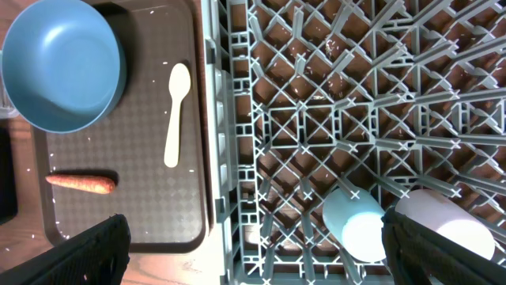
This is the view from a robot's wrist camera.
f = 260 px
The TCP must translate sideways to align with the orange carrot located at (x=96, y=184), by 25.1 centimetres to the left.
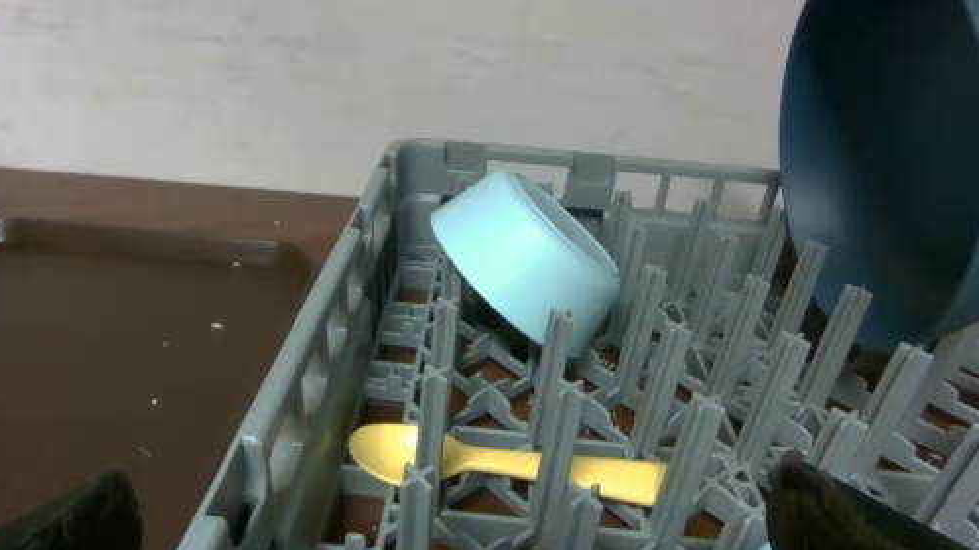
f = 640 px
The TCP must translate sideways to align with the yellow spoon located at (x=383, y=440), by 2.8 centimetres to the left.
